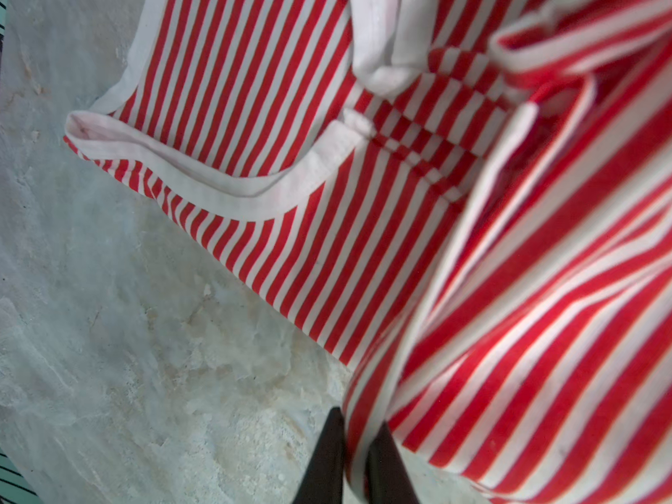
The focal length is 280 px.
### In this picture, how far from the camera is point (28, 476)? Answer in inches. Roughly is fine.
14in

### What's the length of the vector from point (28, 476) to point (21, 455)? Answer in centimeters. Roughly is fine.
3cm

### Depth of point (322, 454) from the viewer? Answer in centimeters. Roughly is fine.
7cm

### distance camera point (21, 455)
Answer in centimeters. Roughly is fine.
34cm

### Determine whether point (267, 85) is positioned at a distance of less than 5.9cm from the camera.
no

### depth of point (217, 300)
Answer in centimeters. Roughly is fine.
18cm

